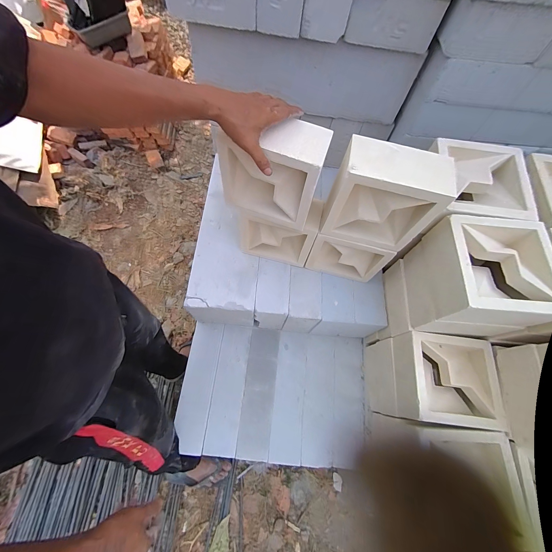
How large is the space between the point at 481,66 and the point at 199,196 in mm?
1305

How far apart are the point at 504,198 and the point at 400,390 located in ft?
1.628

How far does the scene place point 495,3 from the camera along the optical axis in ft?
1.590

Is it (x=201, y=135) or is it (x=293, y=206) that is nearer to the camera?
(x=293, y=206)

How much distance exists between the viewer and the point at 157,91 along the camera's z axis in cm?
35.7

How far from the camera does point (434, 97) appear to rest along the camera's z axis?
64.7cm

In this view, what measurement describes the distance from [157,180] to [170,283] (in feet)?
2.116

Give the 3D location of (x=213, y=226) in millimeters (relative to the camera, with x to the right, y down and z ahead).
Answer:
(-198, -155, 832)

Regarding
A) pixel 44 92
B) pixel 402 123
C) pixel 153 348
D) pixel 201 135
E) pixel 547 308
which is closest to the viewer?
pixel 44 92

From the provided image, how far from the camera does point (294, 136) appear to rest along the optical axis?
480 millimetres

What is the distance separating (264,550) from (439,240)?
122.5 cm

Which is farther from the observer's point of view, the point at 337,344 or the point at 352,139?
the point at 337,344

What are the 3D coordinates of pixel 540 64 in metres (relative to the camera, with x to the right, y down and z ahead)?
(0.565, -0.451, 0.561)

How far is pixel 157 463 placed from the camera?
27.59 inches

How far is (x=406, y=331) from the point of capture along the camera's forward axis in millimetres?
652

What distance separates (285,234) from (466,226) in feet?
1.263

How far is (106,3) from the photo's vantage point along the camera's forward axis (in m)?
1.206

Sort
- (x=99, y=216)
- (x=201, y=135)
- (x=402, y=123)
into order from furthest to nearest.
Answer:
(x=201, y=135) > (x=99, y=216) > (x=402, y=123)

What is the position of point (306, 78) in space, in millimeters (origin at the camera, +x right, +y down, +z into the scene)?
(82, -533, 714)

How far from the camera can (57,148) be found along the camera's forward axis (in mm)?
1492

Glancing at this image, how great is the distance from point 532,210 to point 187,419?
996 millimetres

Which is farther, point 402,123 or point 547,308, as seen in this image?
point 402,123

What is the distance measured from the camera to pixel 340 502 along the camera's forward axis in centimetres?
101.6
